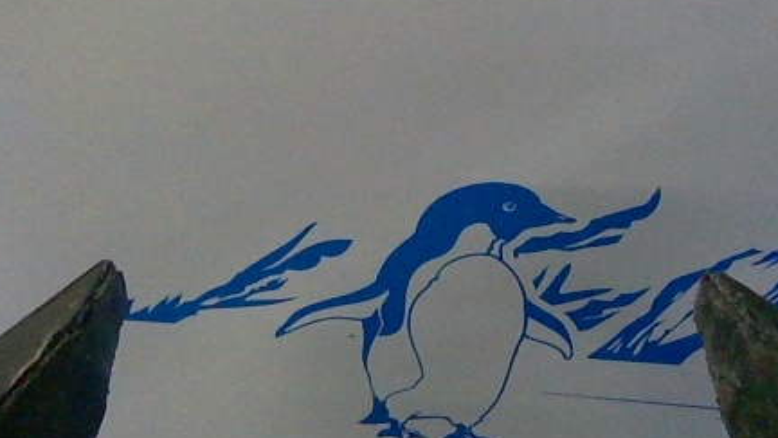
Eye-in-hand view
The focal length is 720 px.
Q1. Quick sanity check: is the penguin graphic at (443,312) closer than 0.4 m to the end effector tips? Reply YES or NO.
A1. YES

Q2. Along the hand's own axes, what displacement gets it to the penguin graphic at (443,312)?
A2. 0.026 m right; 0.110 m down; 0.112 m forward

